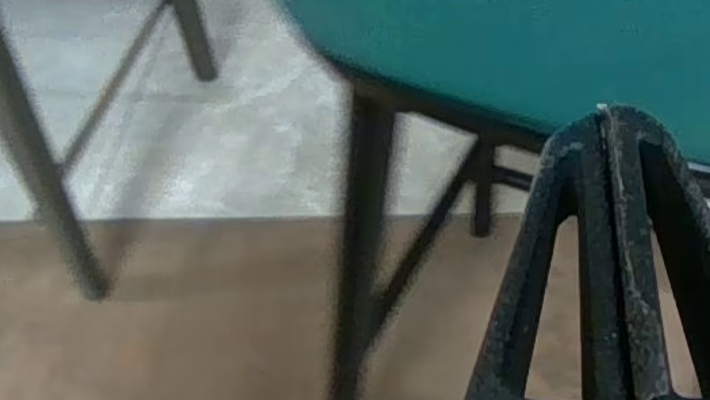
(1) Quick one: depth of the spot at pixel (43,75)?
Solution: 1.396 metres
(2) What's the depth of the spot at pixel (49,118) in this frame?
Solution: 1.324 metres
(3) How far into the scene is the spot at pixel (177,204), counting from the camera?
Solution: 1.178 metres
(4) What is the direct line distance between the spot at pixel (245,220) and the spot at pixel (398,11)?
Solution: 0.768 metres
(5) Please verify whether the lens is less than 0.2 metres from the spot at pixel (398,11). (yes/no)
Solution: No
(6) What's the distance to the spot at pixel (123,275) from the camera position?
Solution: 1.107 metres
